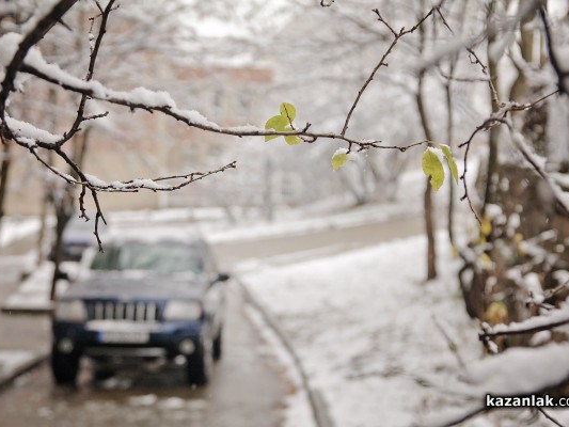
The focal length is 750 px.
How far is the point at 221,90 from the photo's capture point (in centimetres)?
1295

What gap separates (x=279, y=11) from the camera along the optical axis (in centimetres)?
1285

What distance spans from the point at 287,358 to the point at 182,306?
7.95 ft

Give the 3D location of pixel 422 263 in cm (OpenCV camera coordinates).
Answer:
(299, 108, 1627)

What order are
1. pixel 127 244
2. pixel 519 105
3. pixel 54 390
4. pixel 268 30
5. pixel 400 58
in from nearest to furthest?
pixel 519 105 → pixel 54 390 → pixel 127 244 → pixel 268 30 → pixel 400 58

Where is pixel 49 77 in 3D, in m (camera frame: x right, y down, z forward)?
(-0.51, -0.30, 1.64)

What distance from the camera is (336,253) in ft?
76.4

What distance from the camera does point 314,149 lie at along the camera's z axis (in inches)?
1357

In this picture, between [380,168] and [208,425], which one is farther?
[380,168]

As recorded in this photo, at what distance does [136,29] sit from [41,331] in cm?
518

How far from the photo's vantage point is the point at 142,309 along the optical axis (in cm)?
858

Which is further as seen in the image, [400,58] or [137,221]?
[137,221]

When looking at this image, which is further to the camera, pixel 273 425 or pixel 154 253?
pixel 154 253

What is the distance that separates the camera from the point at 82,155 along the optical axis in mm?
13294

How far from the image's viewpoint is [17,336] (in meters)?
11.8

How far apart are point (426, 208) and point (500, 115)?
11.9 m

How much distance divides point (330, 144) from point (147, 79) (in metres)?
17.9

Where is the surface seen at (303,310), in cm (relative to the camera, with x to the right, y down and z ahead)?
(36, 181, 1408)

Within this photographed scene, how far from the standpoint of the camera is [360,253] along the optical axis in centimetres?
2072

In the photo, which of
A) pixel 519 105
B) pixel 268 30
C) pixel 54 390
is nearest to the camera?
pixel 519 105

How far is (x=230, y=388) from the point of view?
866 cm

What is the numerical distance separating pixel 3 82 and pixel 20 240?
32.9m

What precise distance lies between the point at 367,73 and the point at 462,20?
6440mm
